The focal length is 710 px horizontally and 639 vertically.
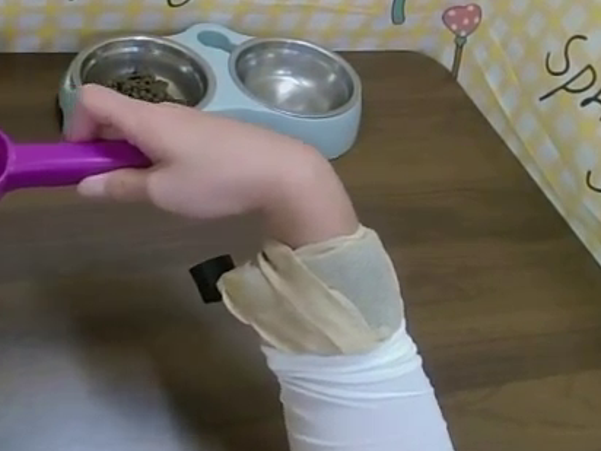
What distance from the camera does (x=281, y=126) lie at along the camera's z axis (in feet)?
2.017

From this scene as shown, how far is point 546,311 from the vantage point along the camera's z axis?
0.654 meters

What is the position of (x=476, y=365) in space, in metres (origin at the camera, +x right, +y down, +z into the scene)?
(0.132, 0.116, 0.598)

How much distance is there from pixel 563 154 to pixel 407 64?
9.38 inches

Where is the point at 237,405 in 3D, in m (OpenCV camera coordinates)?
(-0.047, 0.142, 0.532)

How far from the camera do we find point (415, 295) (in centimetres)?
62.5

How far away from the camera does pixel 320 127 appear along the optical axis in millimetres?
636

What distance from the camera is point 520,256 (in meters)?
0.691

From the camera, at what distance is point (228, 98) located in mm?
634

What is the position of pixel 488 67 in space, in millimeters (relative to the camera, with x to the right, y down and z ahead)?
(204, -194, 806)

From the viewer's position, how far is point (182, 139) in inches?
14.31

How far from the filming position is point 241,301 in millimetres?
397

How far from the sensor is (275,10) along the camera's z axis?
0.736m
